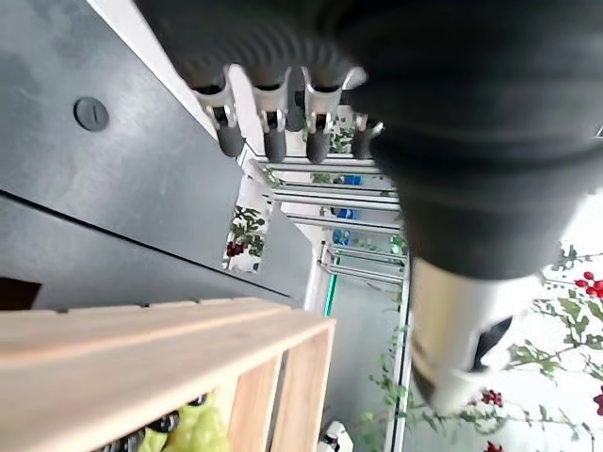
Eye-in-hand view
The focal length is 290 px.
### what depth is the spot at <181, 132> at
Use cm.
31.3cm.

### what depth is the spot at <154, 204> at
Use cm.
28.5cm.

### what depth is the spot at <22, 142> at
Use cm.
18.5cm.

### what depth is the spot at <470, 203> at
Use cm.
5.6cm.

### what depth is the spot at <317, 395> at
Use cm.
38.7cm.

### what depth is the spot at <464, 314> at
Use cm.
6.9cm.

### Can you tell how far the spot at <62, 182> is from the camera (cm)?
20.9cm.

